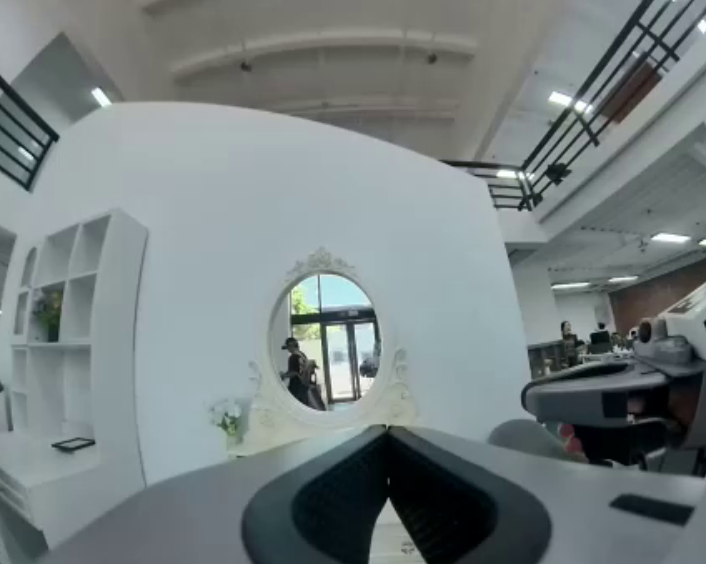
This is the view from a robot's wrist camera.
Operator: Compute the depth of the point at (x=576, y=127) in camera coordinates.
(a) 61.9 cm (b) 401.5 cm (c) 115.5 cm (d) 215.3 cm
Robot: d
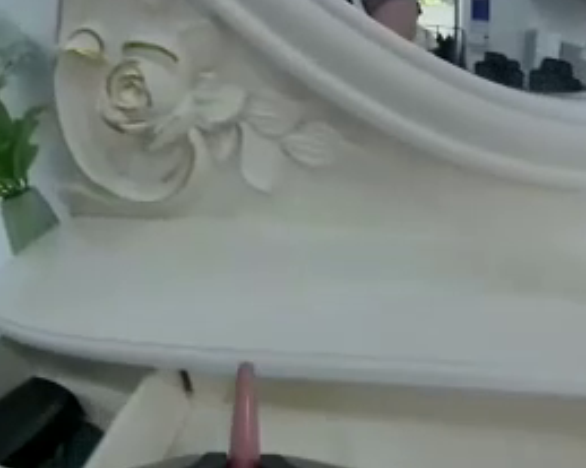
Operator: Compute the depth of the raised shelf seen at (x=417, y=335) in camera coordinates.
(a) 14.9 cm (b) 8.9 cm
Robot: a
